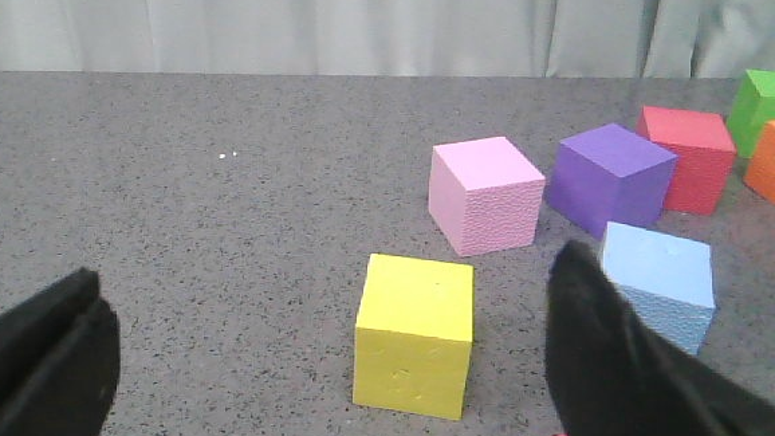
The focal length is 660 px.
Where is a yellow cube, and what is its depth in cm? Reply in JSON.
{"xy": [416, 314], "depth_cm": 34.5}
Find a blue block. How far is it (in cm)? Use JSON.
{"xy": [663, 271], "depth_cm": 38.1}
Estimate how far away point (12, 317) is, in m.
0.079
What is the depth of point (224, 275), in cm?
46.2
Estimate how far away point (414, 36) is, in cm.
73.2
